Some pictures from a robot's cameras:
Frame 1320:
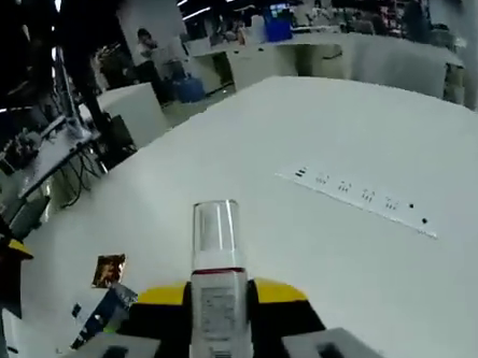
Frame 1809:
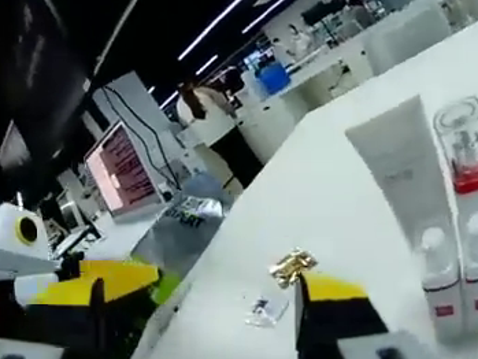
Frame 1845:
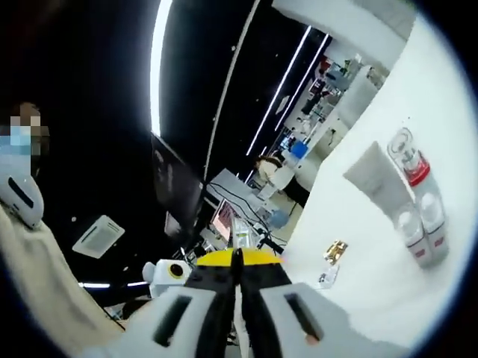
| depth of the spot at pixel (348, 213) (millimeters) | 376 |
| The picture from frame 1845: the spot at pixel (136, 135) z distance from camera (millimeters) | 1856 |
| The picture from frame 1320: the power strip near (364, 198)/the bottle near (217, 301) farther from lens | power strip |
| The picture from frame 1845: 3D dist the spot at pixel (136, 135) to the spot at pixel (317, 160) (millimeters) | 3011 |
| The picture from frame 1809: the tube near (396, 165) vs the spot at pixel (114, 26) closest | tube near (396, 165) |
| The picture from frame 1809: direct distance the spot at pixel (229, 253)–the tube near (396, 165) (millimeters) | 453 |
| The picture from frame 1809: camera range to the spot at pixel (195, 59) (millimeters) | 5244 |
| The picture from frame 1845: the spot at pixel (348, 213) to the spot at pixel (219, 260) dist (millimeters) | 451 |
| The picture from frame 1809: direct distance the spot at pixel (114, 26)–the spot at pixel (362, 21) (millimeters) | 3291 |
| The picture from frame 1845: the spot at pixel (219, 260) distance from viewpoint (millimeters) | 87 |
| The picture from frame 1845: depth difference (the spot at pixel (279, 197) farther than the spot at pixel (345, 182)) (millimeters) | 3407 |
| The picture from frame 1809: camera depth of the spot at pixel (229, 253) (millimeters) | 585 |
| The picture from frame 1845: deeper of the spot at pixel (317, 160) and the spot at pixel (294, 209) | spot at pixel (294, 209) |
